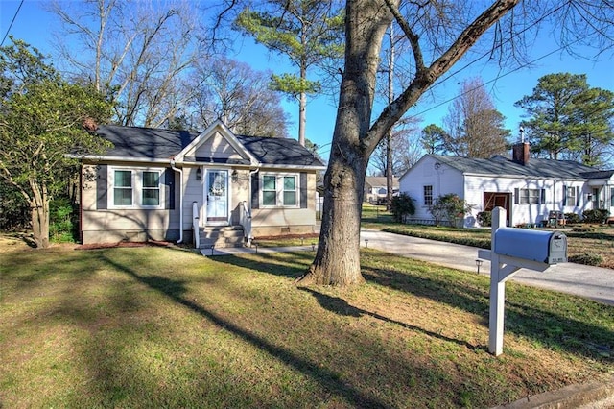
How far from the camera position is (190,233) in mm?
12203

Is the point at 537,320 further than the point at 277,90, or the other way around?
the point at 277,90

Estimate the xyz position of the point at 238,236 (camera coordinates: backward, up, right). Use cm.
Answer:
(-1160, -107, -228)

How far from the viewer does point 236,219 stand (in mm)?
12531

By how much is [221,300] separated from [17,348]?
2305 mm

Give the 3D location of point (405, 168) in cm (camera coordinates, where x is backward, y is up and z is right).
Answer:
(-5569, 574, 1570)

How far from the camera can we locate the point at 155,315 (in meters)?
4.50

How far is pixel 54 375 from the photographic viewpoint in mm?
2988

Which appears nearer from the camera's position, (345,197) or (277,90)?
(345,197)

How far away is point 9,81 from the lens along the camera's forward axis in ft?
32.1

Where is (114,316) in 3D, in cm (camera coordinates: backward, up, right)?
(-445, -142, -245)

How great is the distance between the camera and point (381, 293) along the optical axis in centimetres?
540

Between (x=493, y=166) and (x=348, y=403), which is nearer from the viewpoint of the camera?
(x=348, y=403)

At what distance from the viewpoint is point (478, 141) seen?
34.4m

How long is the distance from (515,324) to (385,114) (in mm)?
3226

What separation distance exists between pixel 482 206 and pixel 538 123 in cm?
2023

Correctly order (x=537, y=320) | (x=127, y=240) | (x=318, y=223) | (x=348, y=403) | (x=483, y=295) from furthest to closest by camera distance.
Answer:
(x=318, y=223)
(x=127, y=240)
(x=483, y=295)
(x=537, y=320)
(x=348, y=403)

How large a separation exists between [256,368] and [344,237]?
9.20ft

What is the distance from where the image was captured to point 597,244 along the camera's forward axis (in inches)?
437

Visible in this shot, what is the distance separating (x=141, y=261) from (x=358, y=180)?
5694 millimetres

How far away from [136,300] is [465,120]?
3692cm

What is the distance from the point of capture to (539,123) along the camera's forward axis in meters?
33.8

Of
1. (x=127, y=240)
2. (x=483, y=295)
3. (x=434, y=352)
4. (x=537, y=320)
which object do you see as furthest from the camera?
(x=127, y=240)
